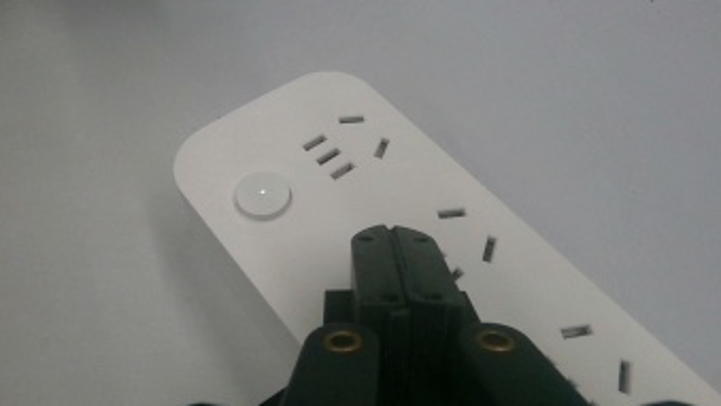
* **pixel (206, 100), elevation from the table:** 0.0 centimetres.
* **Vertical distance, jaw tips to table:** 3.6 centimetres.
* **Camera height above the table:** 13.7 centimetres.
